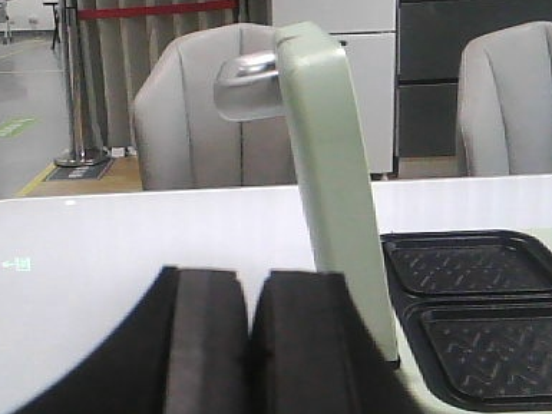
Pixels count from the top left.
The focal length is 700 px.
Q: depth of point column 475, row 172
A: 134.0 centimeters
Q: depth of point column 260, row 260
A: 71.4 centimeters
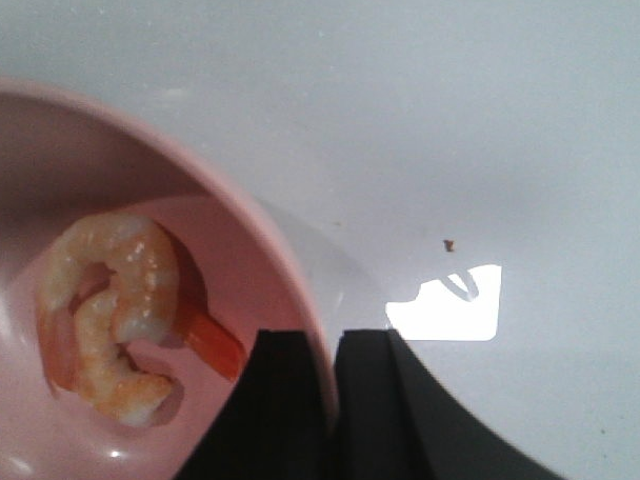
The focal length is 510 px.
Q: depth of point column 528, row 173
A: 14.0 centimeters
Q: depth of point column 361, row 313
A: 14.9 centimeters
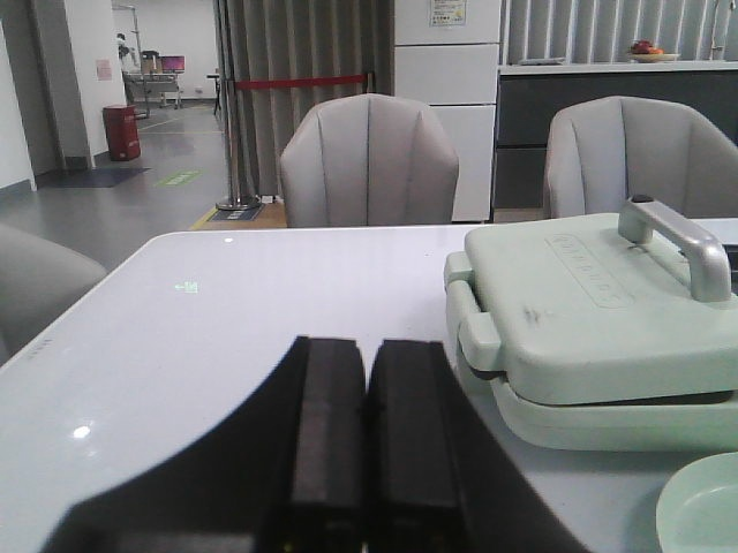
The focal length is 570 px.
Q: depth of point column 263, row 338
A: 57.8 centimeters
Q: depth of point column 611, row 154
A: 141.4 centimeters
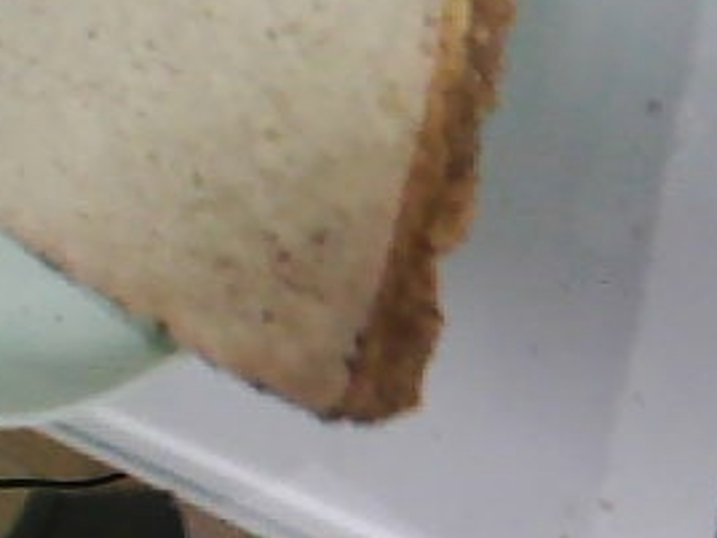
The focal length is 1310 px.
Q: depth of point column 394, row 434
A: 18.4 centimeters
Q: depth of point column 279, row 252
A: 17.4 centimeters
